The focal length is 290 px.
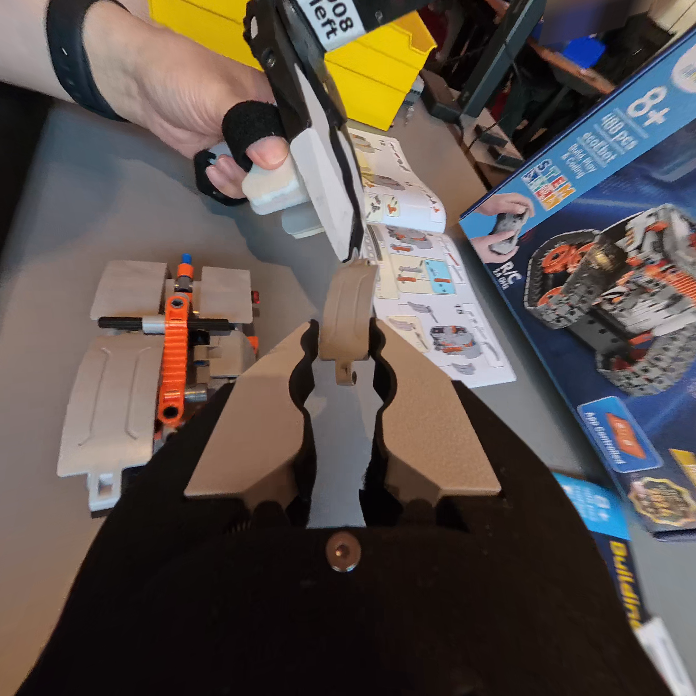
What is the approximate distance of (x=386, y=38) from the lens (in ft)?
1.066

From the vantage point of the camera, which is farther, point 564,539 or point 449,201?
point 449,201

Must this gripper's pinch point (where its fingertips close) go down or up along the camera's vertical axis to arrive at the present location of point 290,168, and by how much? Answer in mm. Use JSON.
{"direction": "up", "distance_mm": 86}

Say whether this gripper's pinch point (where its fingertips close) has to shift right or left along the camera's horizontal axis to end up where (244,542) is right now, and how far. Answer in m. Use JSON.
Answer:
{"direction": "left", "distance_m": 0.017}

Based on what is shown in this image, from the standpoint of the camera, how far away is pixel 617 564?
210 mm

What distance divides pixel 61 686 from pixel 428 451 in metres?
0.070

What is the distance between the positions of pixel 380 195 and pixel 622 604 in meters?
0.384

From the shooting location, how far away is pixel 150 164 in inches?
9.49

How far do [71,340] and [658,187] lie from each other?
409 millimetres

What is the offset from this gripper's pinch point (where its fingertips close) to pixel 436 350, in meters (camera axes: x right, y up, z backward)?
(0.079, -0.015, -0.100)

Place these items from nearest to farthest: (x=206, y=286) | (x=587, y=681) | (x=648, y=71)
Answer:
(x=587, y=681)
(x=206, y=286)
(x=648, y=71)

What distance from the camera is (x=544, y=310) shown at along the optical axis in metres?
0.263

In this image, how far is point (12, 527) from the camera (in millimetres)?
123

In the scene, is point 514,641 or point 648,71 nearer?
point 514,641

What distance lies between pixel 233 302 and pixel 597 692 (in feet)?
0.514

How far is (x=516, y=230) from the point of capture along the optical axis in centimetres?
28.5

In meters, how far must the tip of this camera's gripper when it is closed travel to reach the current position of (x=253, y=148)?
0.108

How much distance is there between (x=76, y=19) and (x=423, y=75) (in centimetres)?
56.7

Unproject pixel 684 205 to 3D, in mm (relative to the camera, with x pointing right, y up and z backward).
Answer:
(242, 102, -210)

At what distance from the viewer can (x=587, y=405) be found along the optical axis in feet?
0.775

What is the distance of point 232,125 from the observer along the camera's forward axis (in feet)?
0.512

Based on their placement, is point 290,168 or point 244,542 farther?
point 290,168

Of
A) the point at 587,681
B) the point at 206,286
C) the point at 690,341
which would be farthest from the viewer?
the point at 690,341

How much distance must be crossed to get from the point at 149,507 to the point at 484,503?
70 mm

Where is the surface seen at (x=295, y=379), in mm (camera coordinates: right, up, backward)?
(-18, -11, -97)

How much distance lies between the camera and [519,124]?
6.924 feet

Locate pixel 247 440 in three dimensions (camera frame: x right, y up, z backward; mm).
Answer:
(-26, -24, -75)
